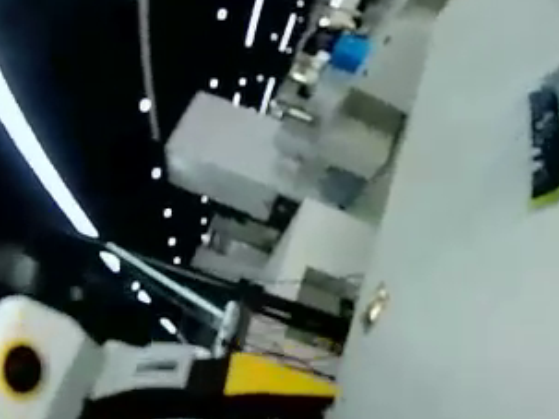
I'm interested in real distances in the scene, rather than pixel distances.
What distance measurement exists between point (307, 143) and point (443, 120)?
11.370ft

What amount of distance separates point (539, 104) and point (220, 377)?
0.341 m

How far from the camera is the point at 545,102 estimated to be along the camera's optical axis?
281 millimetres

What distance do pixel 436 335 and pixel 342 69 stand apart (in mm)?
2998

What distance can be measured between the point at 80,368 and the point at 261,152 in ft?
14.639

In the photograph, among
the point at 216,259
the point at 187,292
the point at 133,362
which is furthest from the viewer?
the point at 216,259

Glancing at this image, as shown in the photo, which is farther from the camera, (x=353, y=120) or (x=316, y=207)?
(x=353, y=120)

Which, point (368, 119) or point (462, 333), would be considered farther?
point (368, 119)

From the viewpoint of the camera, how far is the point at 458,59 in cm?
59.5

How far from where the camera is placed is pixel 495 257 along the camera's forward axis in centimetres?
27.7

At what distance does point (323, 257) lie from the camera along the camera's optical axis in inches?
81.43

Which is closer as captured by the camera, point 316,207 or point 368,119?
point 316,207

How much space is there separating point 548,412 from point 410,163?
0.508m

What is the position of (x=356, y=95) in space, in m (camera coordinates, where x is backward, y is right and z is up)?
(-3.433, 0.670, 1.079)

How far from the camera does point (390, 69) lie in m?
2.633

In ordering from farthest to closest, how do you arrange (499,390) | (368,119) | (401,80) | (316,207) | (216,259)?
1. (216,259)
2. (368,119)
3. (401,80)
4. (316,207)
5. (499,390)

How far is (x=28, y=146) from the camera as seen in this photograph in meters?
2.118

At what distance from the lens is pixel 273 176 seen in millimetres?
4466

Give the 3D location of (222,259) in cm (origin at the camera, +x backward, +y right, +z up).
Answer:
(-557.9, -83.7, -70.2)

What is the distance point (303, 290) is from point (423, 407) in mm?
1802

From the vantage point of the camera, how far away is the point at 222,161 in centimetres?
450.9

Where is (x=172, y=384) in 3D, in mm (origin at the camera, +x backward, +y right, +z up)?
(-152, -49, -73)

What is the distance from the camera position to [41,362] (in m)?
0.135
